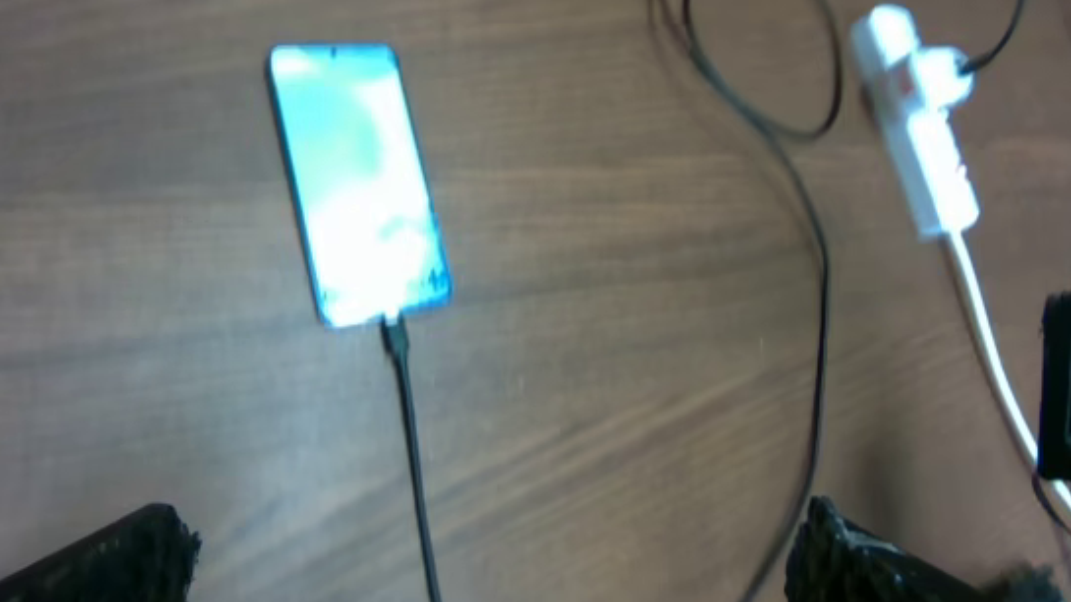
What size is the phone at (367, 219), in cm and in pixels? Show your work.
True size ~ 16.3 cm
Endpoints: (329, 45), (389, 316)
Size in pixels = sqrt((389 - 329)**2 + (316 - 45)**2) = 278 px
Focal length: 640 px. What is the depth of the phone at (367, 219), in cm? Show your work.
Depth = focal length * true size / size in pixels = 640 * 16.3 / 278 = 37.5 cm
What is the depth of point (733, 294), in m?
0.469
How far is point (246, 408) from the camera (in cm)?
32.2
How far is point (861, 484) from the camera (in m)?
0.483
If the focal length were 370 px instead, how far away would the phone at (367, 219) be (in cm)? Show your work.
Depth = focal length * true size / size in pixels = 370 * 16.3 / 278 = 21.7 cm
